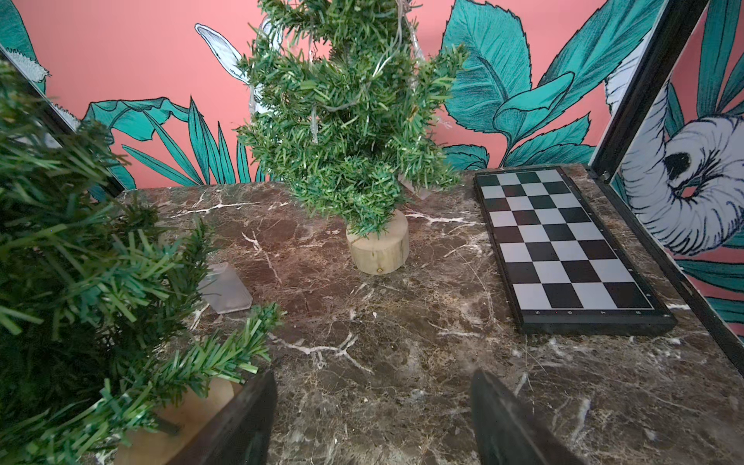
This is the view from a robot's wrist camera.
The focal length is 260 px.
Measured end to end, the checkerboard is approximately 28 centimeters.
The estimated depth of the checkerboard from the camera is 30 centimeters.
